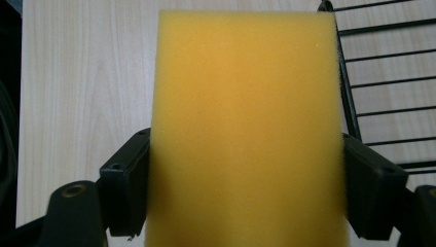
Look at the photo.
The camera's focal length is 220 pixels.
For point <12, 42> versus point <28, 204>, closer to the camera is point <28, 204>.
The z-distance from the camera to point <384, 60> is 169 millimeters.
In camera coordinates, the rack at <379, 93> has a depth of 165 millimeters.
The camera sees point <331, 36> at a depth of 71 millimeters.
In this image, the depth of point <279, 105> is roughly 68 millimeters.
